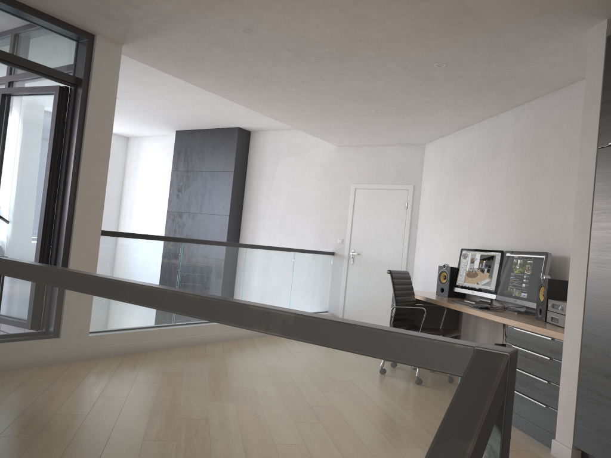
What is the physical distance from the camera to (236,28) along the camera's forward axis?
12.9ft

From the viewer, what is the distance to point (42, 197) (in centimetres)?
431

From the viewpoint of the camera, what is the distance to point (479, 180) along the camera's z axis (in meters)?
5.72

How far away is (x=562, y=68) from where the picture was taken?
408cm

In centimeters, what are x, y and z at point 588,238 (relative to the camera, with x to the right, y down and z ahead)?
(171, 6, 319)

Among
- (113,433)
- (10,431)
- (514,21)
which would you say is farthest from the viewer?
(514,21)

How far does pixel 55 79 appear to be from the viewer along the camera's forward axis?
4.20 m

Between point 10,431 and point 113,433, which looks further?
point 10,431

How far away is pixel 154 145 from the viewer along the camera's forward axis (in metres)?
10.4

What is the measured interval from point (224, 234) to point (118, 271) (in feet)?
13.0

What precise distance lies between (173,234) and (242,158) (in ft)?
6.14

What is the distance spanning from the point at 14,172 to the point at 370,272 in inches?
185

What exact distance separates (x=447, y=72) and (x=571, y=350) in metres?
2.41

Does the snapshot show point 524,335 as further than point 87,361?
Yes

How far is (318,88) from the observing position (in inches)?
205

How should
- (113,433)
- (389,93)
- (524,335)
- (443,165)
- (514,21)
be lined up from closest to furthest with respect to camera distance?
(113,433) < (514,21) < (524,335) < (389,93) < (443,165)

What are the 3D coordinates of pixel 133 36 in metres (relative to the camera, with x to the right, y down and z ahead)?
(-1.41, -1.57, 4.32)

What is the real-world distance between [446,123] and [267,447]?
5.53 m

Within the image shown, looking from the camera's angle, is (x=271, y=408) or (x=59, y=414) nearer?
(x=271, y=408)

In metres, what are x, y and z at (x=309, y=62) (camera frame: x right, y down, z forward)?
(0.04, -1.42, 4.52)

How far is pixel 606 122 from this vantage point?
124 inches

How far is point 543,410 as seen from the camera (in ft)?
11.3

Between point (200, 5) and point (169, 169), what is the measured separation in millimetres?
6722
